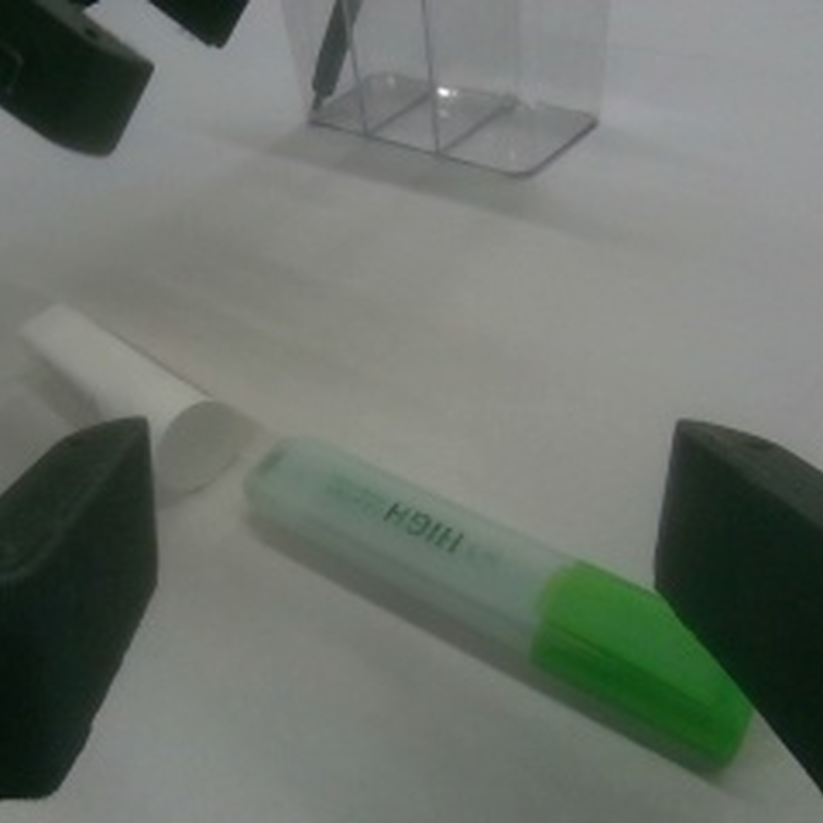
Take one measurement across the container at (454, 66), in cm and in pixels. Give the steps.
True span ~ 12.7 cm
Opposite edges: (310, 89), (601, 89)
Span in pixels = 601 - 310 = 291 px
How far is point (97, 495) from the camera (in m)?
0.077
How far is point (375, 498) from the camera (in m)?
0.177
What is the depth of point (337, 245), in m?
0.284
